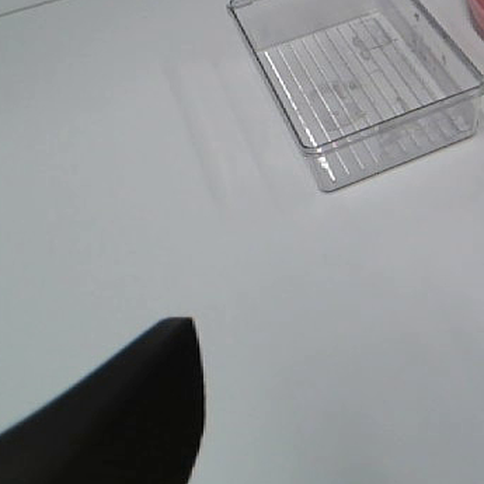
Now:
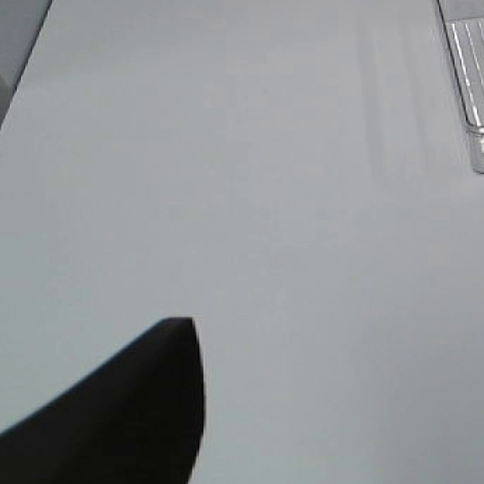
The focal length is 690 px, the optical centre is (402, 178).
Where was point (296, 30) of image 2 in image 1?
[102, 91]
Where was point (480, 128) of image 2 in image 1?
[317, 148]
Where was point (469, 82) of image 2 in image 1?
[295, 105]
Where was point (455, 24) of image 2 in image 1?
[267, 52]
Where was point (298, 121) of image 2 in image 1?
[126, 185]
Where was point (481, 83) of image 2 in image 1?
[308, 103]
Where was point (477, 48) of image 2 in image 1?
[295, 70]
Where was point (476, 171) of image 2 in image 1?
[323, 191]
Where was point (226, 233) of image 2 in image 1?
[74, 323]
